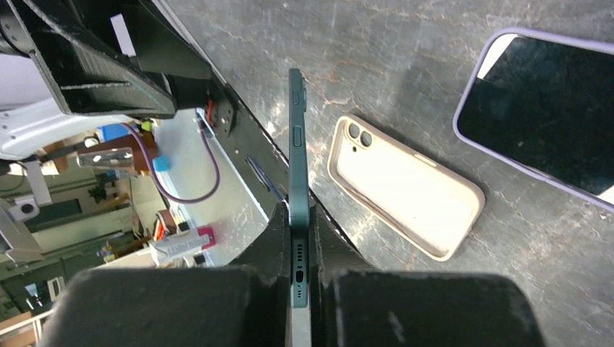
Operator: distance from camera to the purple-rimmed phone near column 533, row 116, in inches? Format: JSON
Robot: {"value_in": 7.3}
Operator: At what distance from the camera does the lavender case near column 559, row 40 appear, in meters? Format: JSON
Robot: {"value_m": 0.168}
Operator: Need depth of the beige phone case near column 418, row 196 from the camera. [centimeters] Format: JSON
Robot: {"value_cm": 27.3}
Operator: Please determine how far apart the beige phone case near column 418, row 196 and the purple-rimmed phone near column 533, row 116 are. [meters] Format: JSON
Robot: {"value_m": 0.110}
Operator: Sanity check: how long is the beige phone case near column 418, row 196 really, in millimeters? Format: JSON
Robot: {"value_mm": 156}
